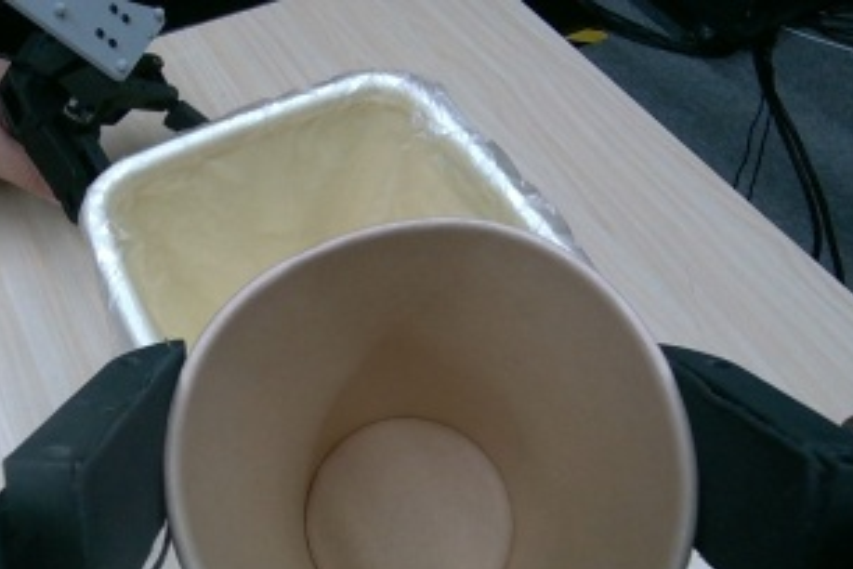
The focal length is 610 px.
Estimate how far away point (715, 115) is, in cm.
140.7
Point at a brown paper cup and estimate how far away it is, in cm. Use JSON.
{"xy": [425, 461], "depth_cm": 14.7}
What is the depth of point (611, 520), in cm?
8.8
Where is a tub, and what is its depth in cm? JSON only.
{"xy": [310, 168], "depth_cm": 29.9}
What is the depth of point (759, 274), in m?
0.416
